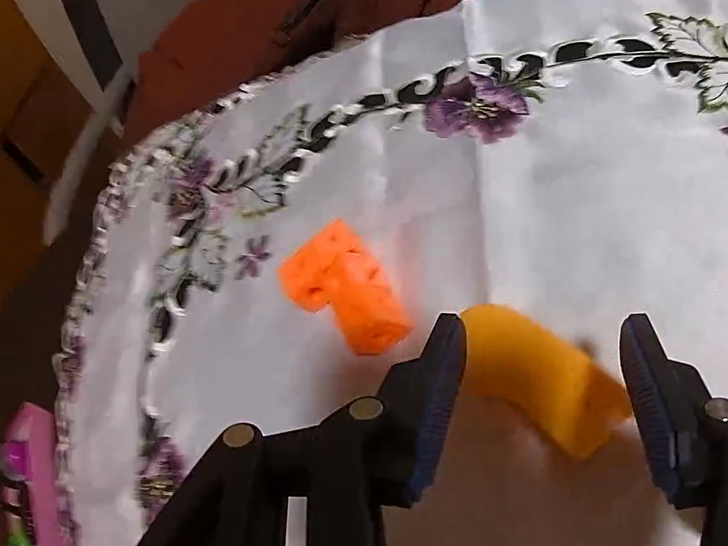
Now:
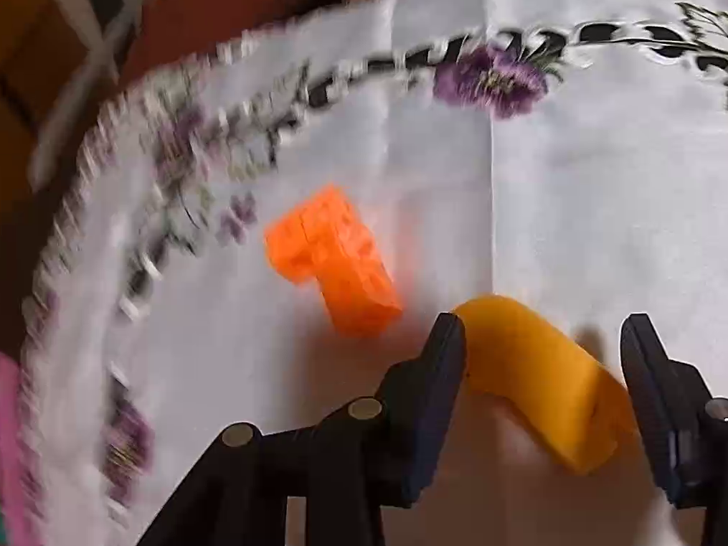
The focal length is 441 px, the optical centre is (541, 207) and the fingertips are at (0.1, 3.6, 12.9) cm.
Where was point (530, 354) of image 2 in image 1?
[527, 355]
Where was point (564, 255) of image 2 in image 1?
[555, 263]
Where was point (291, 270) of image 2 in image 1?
[306, 300]
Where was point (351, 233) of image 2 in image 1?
[358, 261]
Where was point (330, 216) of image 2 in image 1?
[337, 247]
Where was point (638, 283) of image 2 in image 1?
[628, 282]
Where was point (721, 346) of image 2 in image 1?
[710, 335]
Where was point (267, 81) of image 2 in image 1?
[269, 127]
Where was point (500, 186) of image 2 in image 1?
[492, 205]
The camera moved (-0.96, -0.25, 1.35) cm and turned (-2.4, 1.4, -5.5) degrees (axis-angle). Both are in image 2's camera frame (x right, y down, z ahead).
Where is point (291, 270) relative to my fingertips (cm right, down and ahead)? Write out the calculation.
Match in image 1: (306, 300)
Lens distortion: too large to triangulate
Estimated depth ~ 16.2 cm
Right of the camera ~ -10.5 cm
Down from the camera ~ 2.6 cm
Offset = (right, down, depth) - fingertips = (-10.5, 2.6, 16.2) - (0.1, 3.6, 12.9) = (-10.6, -1.0, 3.3) cm
Would the fingertips close on that exact spot? no
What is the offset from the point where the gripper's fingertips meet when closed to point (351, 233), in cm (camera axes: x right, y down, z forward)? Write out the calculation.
Match in image 1: (358, 261)
Lens distortion: too large to triangulate
Estimated depth ~ 15.7 cm
Right of the camera ~ -7.2 cm
Down from the camera ~ 1.0 cm
Offset = (right, down, depth) - fingertips = (-7.2, 1.0, 15.7) - (0.1, 3.6, 12.9) = (-7.3, -2.6, 2.8) cm
Would the fingertips close on that exact spot? no
